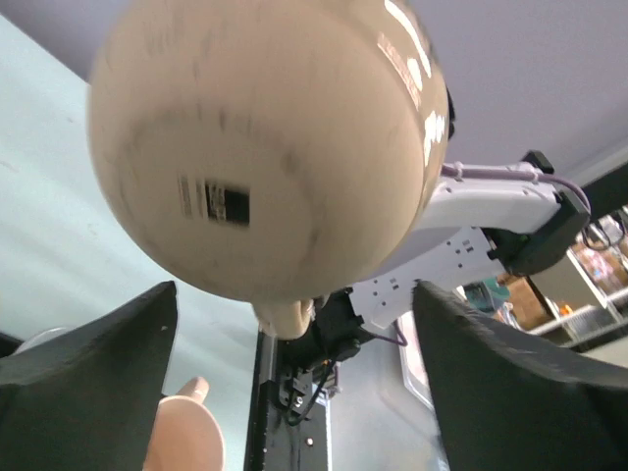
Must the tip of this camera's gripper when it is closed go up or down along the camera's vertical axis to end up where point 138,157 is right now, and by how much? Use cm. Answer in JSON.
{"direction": "up", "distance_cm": 3.6}

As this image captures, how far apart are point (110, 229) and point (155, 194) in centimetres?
48.5

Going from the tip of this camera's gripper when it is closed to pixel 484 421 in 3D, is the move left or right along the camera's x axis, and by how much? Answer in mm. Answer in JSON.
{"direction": "right", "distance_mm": 44}

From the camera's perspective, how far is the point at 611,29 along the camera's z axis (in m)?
0.69

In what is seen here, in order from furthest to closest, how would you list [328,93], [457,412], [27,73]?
1. [27,73]
2. [457,412]
3. [328,93]

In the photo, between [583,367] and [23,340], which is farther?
[23,340]

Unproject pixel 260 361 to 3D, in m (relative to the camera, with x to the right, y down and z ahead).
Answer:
(-0.078, 0.182, 0.605)

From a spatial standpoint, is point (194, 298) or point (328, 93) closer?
point (328, 93)

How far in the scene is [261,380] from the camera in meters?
0.58

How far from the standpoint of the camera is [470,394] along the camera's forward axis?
100mm

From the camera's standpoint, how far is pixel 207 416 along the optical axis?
0.38 m

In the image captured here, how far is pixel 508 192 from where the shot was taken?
415 mm

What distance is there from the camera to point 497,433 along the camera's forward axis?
0.287 feet

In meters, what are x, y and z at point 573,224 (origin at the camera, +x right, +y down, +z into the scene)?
(0.268, -0.012, 0.443)

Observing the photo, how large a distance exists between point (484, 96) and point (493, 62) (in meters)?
0.06

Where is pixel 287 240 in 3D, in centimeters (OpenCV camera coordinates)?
(-0.6, 0.1, 9.6)

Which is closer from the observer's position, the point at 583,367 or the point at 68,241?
the point at 583,367

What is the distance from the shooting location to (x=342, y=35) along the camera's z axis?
8.3 cm

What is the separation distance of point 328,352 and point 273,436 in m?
0.13

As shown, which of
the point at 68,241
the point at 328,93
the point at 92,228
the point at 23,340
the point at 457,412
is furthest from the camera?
the point at 92,228

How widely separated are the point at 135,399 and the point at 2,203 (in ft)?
1.44

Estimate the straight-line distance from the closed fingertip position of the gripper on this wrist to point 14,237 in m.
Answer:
0.41

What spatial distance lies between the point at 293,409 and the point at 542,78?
677 mm

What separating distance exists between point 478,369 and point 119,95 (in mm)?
98

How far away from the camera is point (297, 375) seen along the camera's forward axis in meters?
0.63

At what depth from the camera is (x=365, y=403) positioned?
754 millimetres

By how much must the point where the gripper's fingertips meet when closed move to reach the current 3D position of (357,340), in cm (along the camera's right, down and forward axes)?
(6.6, 12.5, 43.6)
